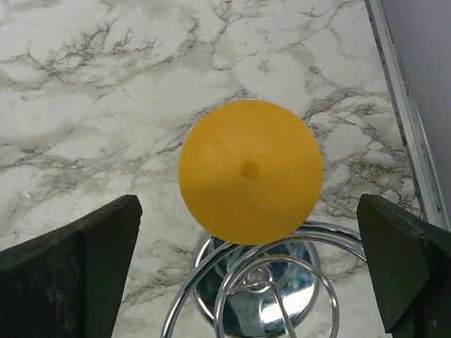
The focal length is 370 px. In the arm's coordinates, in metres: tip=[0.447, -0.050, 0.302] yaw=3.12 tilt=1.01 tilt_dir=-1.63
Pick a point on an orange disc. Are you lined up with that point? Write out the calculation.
Orange disc: pixel (251, 175)
Where the gripper would land if lowered straight down: (245, 201)
Offset right in the image ≈ 0.003 m
Offset up in the image ≈ 0.014 m
Image right, in the arm's axes = (cos(yaw), sin(yaw)) = (cos(3.12), sin(3.12)) = (-1.000, 0.022)
Image up, in the arm's axes = (-sin(yaw), cos(yaw)) = (-0.022, -1.000)
Move = offset right · image right + offset up · image up = 0.003 · (-1.000, 0.022) + 0.014 · (-0.022, -1.000) = (-0.003, -0.014) m
Goal = tip + move = (0.447, -0.050) + (-0.003, -0.014) = (0.444, -0.064) m
Length of the move = √((-0.003)² + (-0.014)²) = 0.014 m
Lined up (within 0.02 m)? 0.014 < 0.02, so yes
